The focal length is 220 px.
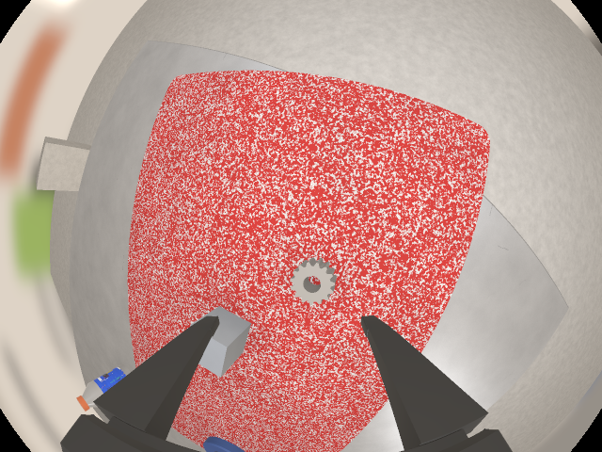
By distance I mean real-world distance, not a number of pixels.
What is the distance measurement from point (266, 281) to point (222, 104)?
0.180 meters

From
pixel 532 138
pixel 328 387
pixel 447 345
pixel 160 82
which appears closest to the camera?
pixel 447 345

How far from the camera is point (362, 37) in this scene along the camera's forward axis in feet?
3.169

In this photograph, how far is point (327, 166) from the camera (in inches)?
6.72

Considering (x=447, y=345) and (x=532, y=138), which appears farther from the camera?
(x=532, y=138)

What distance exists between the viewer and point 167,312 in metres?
0.224

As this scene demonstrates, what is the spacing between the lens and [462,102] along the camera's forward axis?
0.863m

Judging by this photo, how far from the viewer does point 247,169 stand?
18.7cm

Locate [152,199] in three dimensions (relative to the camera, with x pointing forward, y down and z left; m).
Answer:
(0.219, -0.032, 0.177)

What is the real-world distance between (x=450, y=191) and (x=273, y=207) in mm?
149

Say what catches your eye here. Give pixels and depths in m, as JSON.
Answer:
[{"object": "gear", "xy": [310, 288], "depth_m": 0.167}, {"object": "block", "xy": [225, 342], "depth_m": 0.154}, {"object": "bottle", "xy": [110, 379], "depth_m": 0.228}]

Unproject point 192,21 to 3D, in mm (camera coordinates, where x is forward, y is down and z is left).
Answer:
(1269, -1992, 1058)

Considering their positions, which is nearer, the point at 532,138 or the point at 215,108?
the point at 215,108

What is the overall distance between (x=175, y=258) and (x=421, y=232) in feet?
0.801

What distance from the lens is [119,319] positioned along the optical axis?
26.3cm

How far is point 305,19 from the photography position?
3.403ft

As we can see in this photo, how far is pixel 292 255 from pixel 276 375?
134 millimetres

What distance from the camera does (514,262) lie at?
13.3 cm
